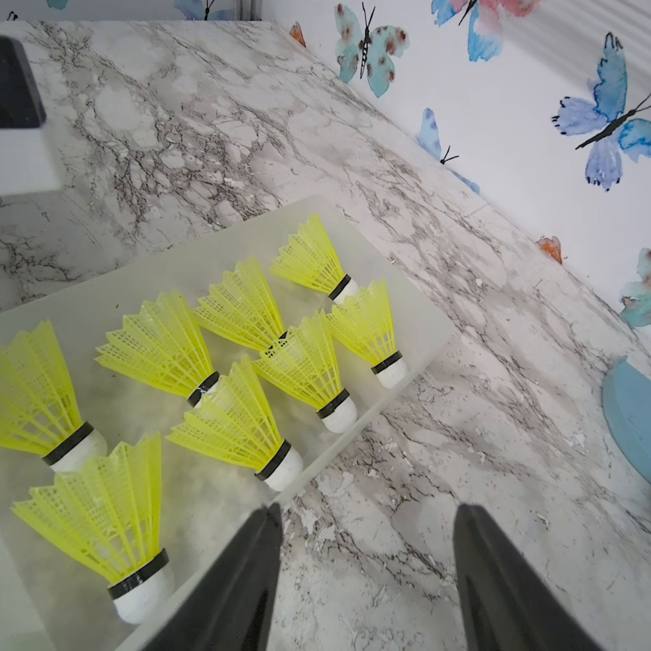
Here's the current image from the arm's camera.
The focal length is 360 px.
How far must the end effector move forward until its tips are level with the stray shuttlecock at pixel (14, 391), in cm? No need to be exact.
7 cm

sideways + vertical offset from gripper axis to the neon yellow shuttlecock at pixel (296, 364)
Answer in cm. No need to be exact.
4 cm left, then 4 cm down

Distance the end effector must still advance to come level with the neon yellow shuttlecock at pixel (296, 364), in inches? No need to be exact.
5 in

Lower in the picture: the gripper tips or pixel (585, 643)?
pixel (585, 643)

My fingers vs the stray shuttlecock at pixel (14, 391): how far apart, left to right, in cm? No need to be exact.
16 cm left

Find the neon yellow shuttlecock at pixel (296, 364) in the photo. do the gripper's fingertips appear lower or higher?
lower

